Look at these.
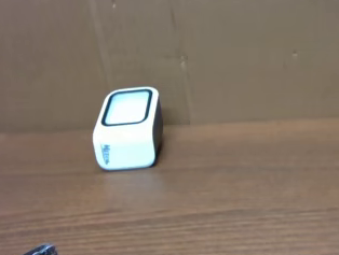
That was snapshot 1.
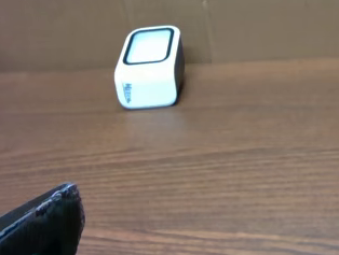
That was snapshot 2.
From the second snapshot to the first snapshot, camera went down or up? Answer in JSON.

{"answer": "up"}

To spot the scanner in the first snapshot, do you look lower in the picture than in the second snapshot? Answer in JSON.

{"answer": "yes"}

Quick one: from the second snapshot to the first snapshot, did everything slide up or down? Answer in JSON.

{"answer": "down"}

